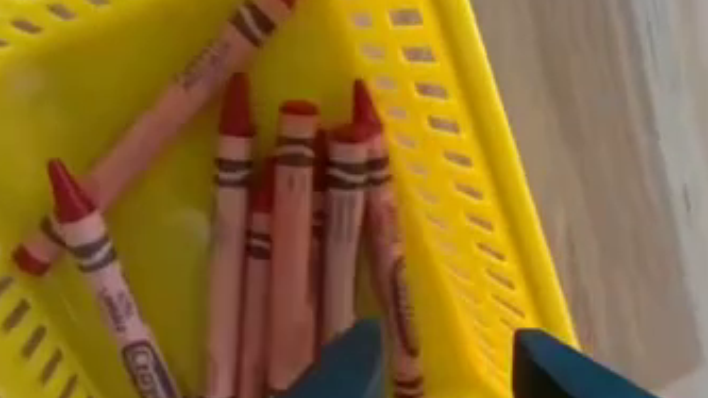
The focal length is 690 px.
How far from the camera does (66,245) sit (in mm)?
150

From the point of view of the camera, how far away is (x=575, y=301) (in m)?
0.197

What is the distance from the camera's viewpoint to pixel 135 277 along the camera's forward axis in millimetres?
167

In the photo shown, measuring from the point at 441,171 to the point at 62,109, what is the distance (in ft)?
0.275

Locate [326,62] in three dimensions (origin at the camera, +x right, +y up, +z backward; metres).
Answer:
(-0.006, 0.031, -0.162)

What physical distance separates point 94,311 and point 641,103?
0.493 feet

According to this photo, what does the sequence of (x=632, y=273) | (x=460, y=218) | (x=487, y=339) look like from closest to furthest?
(x=460, y=218)
(x=487, y=339)
(x=632, y=273)

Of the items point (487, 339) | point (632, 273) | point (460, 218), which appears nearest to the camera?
point (460, 218)

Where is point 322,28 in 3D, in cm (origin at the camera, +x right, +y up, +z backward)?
(-0.7, 3.8, -16.0)

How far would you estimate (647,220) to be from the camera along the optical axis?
0.195m

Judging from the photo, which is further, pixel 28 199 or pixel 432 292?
pixel 432 292

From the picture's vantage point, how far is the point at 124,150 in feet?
0.507

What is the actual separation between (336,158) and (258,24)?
1.32 inches

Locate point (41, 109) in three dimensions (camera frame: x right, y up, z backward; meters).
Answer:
(-0.067, 0.019, -0.155)

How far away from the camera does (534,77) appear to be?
17.7 centimetres

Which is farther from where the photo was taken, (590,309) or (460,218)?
(590,309)

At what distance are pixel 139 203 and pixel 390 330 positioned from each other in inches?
2.73

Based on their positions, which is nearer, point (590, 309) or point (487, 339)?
point (487, 339)

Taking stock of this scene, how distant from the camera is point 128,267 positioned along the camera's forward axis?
0.166 metres

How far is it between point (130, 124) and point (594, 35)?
0.117 metres

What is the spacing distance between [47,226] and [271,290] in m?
0.051

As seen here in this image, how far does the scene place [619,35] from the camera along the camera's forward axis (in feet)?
0.585

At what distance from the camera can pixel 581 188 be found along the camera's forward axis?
188mm
